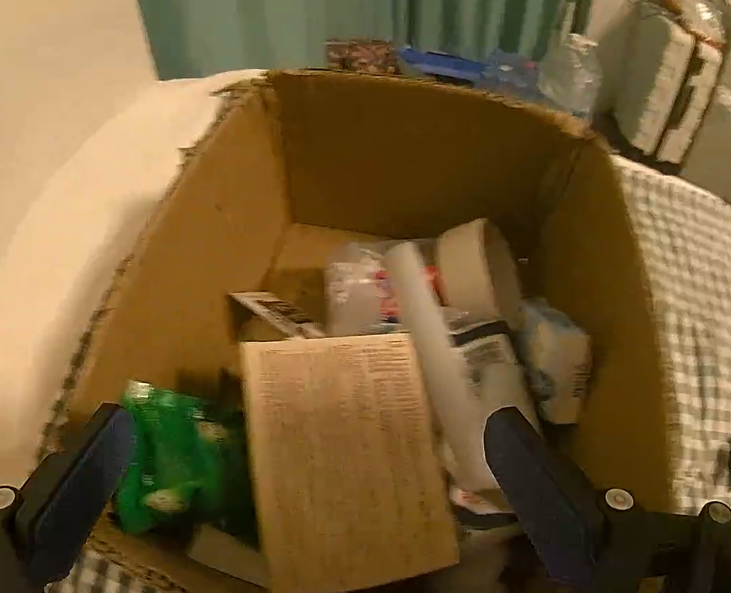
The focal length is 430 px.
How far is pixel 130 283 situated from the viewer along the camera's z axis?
0.168 m

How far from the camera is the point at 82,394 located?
14.0cm

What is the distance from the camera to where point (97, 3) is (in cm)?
32.2

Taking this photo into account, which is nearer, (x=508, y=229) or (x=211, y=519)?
(x=211, y=519)

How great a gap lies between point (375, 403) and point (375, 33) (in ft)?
6.177

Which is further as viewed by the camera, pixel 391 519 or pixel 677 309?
pixel 677 309

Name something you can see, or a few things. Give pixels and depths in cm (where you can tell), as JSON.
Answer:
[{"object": "green bag", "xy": [173, 457], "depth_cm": 15.9}, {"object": "open cardboard box", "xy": [215, 257], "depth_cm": 24.1}, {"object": "tape roll", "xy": [478, 264]}, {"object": "brown printed packet", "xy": [346, 464], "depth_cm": 15.1}]

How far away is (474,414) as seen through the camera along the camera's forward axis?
193 millimetres

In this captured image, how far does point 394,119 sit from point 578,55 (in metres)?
1.362

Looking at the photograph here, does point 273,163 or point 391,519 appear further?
point 273,163

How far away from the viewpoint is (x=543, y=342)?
0.704ft

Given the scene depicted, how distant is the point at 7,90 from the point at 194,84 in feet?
0.900

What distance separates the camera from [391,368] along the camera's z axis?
0.173 m

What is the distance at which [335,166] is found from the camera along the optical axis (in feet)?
0.982

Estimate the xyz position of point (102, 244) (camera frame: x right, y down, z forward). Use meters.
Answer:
(-0.254, -0.050, 0.354)

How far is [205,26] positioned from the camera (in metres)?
0.607

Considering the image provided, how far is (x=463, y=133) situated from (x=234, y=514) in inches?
9.82

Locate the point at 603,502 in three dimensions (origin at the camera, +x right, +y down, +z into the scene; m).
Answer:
(0.048, 0.040, 0.067)
